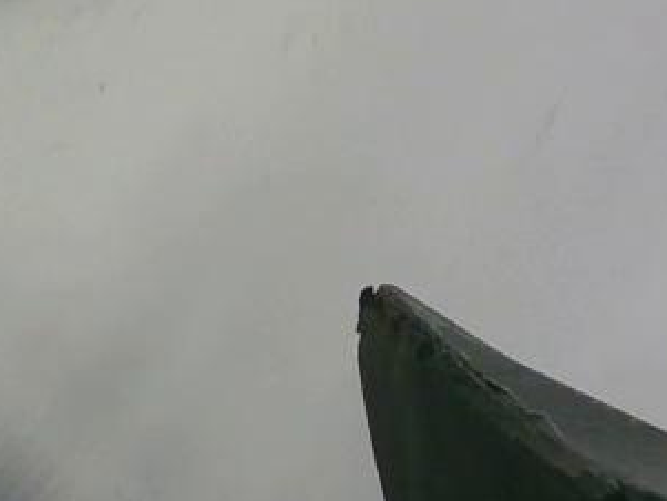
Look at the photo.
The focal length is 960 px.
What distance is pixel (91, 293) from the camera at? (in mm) 310
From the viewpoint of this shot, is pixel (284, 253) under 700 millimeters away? yep
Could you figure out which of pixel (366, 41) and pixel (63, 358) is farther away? pixel (366, 41)
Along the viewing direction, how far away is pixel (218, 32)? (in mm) 349
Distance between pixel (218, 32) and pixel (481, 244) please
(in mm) 120
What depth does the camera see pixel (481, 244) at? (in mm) 342
